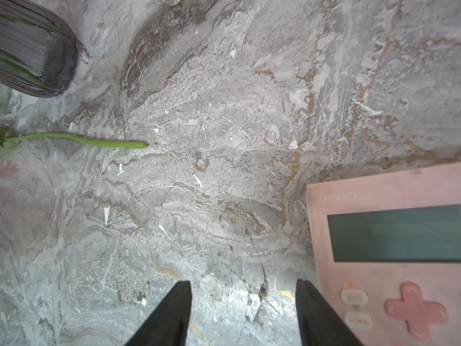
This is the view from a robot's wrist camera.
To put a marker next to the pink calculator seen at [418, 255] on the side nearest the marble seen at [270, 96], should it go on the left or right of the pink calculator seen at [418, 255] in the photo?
left
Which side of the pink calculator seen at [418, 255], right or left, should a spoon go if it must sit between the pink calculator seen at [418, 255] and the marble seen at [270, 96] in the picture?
left
